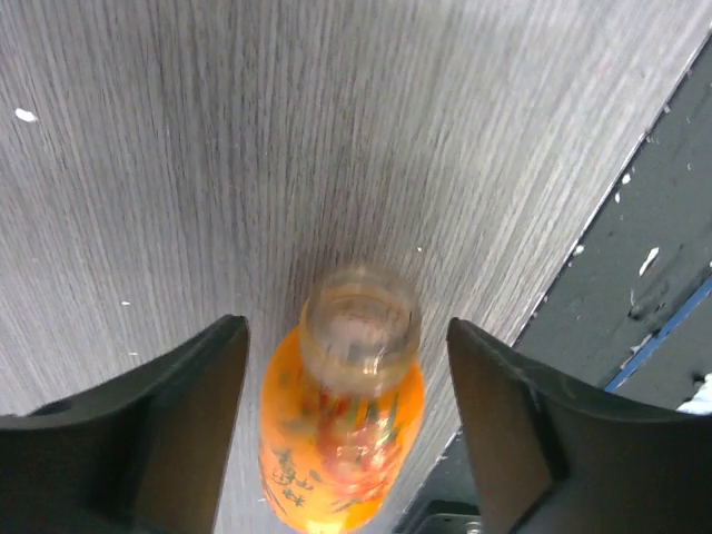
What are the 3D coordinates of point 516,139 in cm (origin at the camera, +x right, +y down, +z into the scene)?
(5.0, -4.1, 13.7)

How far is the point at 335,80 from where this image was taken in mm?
125

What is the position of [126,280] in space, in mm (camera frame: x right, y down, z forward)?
(-93, 5, 175)

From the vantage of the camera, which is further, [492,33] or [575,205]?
[575,205]

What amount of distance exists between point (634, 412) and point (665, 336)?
155 mm

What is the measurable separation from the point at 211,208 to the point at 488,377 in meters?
0.11

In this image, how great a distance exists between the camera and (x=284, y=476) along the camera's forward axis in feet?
0.51

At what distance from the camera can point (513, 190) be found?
5.86 inches

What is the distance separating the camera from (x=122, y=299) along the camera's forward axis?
0.598ft

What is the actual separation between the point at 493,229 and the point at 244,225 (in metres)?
0.09

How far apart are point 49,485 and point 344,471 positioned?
10.8cm

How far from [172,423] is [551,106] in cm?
13.1

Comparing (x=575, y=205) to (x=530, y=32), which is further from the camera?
(x=575, y=205)

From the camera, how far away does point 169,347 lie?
0.20m

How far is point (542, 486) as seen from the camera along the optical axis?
0.268ft

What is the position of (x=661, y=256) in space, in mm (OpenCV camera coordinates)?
(118, -5, 167)

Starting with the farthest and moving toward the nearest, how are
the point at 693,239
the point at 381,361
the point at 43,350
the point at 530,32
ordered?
the point at 43,350
the point at 693,239
the point at 381,361
the point at 530,32

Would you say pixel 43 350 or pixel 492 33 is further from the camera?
pixel 43 350

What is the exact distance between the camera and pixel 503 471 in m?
0.10

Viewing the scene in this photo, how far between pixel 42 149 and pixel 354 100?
0.10 m

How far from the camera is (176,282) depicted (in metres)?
0.18

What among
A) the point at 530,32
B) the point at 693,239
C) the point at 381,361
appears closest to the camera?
the point at 530,32

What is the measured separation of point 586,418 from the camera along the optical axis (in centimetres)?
6.6
